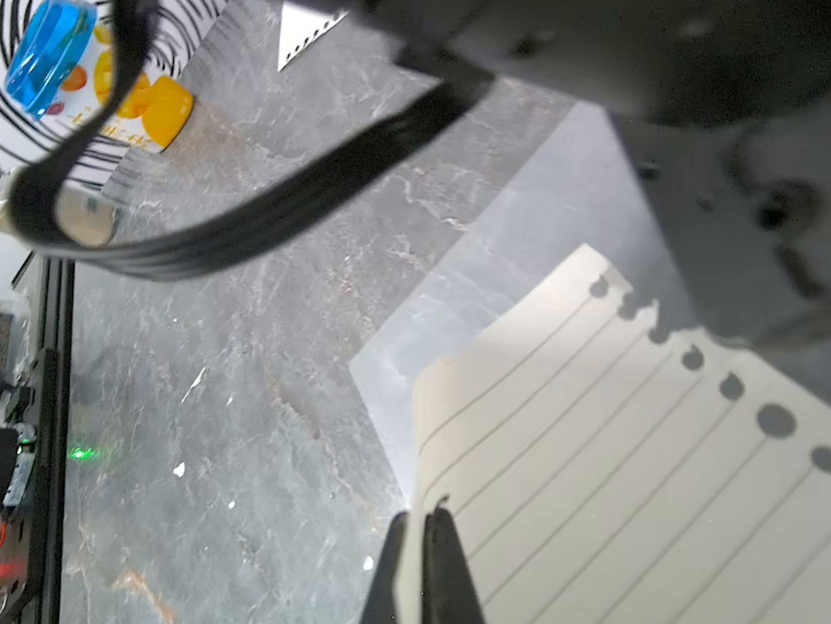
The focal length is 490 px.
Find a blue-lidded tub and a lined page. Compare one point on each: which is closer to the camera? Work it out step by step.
Blue-lidded tub: at (64, 19), depth: about 35.5 cm
Lined page: at (704, 468), depth: about 12.8 cm
Compare the depths: 12.8 < 35.5
Answer: lined page
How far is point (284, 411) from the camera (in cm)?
23.7
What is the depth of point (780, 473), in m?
0.12
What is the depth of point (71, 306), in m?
0.47
